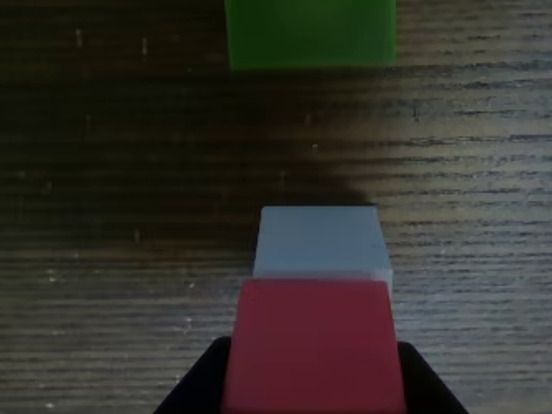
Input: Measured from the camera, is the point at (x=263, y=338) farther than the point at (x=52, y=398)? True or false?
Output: False.
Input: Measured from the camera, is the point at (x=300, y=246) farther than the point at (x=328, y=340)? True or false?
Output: True.
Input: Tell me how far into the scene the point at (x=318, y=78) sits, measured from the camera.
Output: 10.9 centimetres.
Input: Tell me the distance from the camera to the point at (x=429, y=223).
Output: 12.3 centimetres.
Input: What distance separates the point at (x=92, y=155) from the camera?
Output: 11.8 centimetres.
